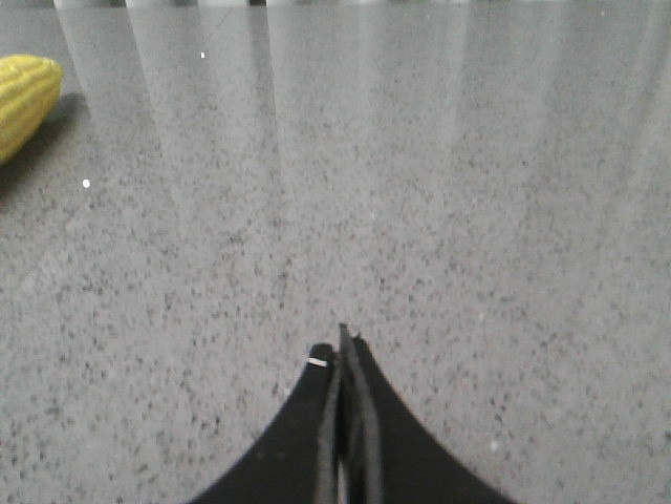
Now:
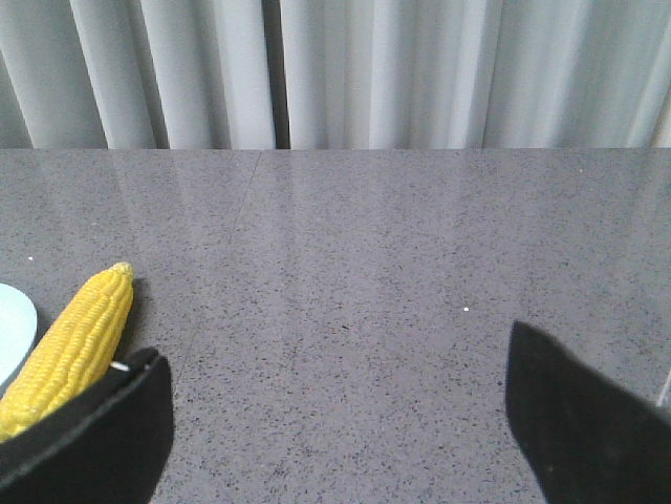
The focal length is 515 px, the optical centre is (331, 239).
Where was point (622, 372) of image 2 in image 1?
out of view
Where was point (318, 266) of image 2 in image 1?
[295, 84]
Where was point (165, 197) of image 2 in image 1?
[115, 39]
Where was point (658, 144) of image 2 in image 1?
out of view
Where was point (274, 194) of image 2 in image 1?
[246, 36]
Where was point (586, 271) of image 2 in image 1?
[625, 82]
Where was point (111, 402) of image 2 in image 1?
on the gripper
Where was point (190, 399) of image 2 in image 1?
[119, 184]
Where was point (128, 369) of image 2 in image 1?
on the gripper
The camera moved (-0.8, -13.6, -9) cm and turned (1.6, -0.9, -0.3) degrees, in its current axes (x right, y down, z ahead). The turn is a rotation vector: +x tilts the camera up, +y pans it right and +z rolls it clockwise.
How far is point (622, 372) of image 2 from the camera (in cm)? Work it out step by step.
Same point in image 1: out of view, so can't triangulate
Depth by eye ≈ 38.4 cm
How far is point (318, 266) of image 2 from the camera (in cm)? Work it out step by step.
Same point in image 1: (295, 84)
Lens distortion: small
Without the rotation = (295, 84) rotated by (-1.6, 0.9, 0.3) degrees = (304, 100)
Shift in y = 100 - 266 = -166 px
Pixels from centre = 100 - 239 = -139 px
Depth = (focal length * move down - pixels from centre * move ahead) / shift = (515 * (-13.6) - (-139) * (-9)) / (-166) = (-7004 - 1251) / (-166) = -8255 / (-166) = 49.7 cm
